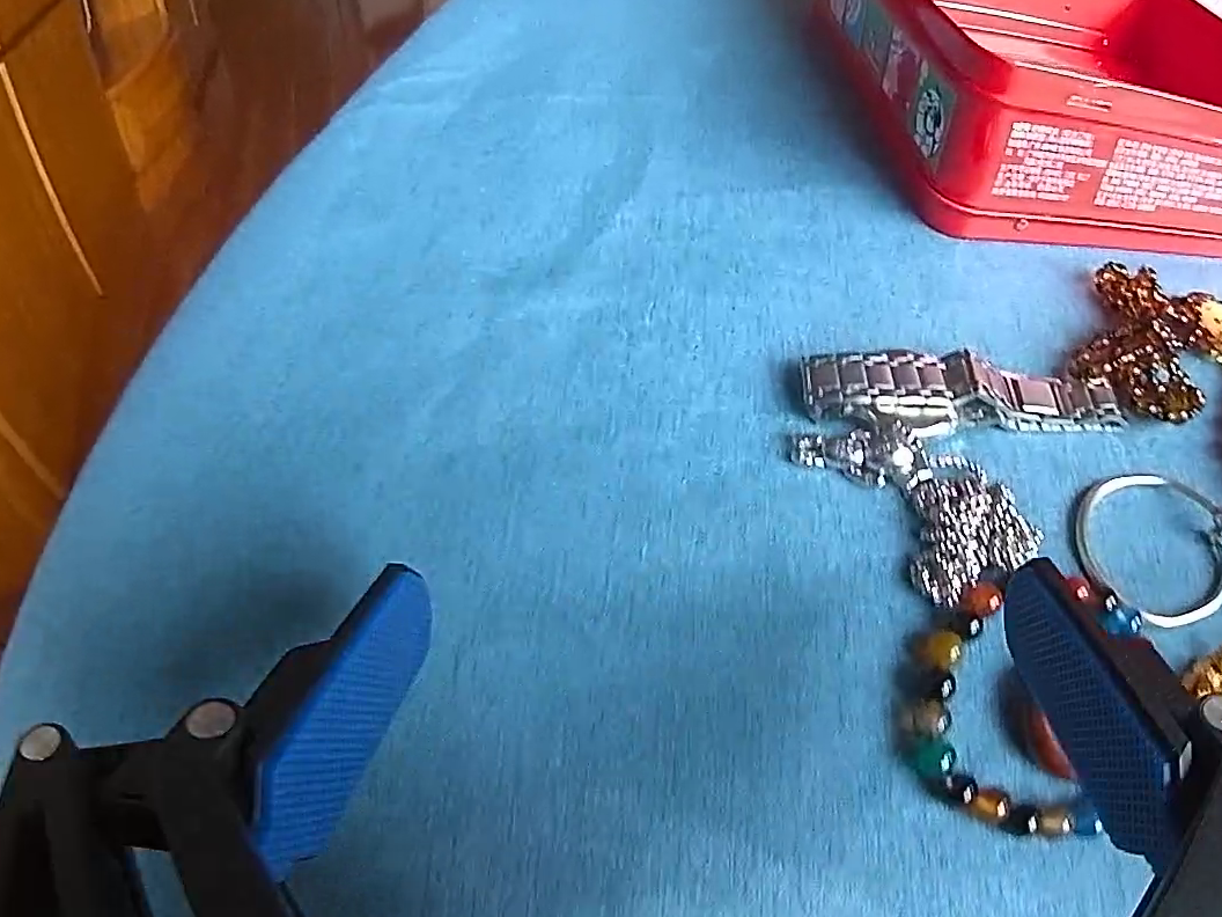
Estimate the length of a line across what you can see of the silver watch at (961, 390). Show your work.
Real size ≈ 2.0 cm
Opposite edges: (961, 350), (962, 425)
Apparent size = √((962 - 961)² + (425 - 350)²) = 75 px
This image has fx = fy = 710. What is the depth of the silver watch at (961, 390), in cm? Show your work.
Distance = focal length × real size / apparent size = 710 × 2.0 / 75 = 18.9 cm
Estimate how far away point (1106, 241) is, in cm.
23.9
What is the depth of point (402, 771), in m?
0.109
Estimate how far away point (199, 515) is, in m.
0.139
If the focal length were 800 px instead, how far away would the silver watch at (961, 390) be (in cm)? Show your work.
Distance = focal length × real size / apparent size = 800 × 2.0 / 75 = 21.3 cm
